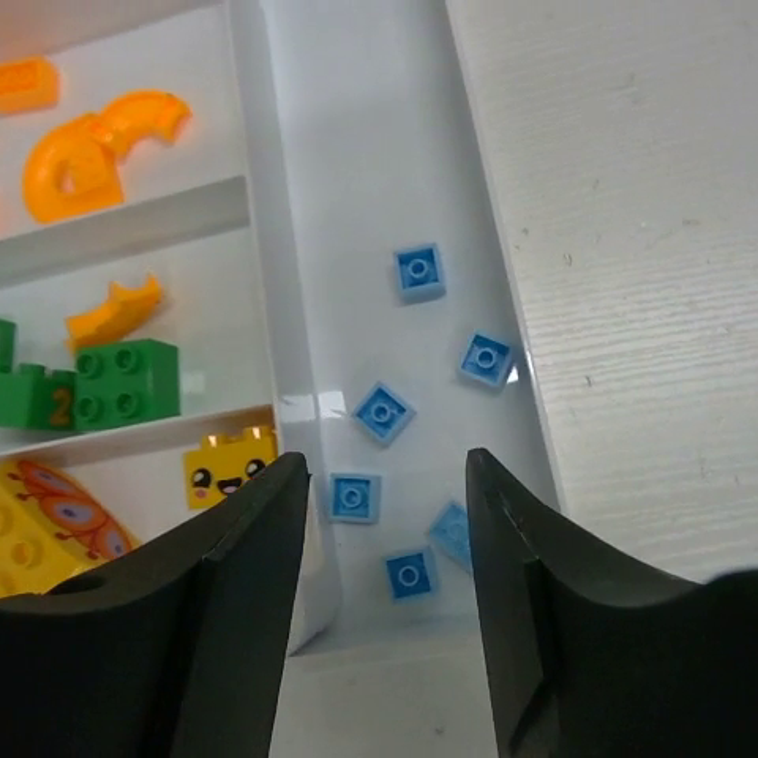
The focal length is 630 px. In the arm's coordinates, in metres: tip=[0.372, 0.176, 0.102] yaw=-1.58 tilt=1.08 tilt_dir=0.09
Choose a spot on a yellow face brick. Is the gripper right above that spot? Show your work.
Yellow face brick: pixel (228, 468)
Going straight down, the gripper lands at: (435, 476)
Offset right in the picture: about -0.060 m
Offset up in the picture: about 0.002 m
Picture right, in the arm's axes = (cos(yaw), sin(yaw)) = (cos(-1.58), sin(-1.58)) = (-0.009, -1.000)
Picture up, in the arm's axes = (-sin(yaw), cos(yaw)) = (1.000, -0.009)
Move = offset right * picture right + offset up * picture up = -0.060 * (-0.009, -1.000) + 0.002 * (1.000, -0.009) = (0.003, 0.060) m
Goal = tip + move = (0.372, 0.176) + (0.003, 0.060) = (0.375, 0.236) m
Length of the move = sqrt(0.003^2 + 0.060^2) = 0.060 m
Lined up (within 0.02 m)? 0.060 >= 0.02, so no
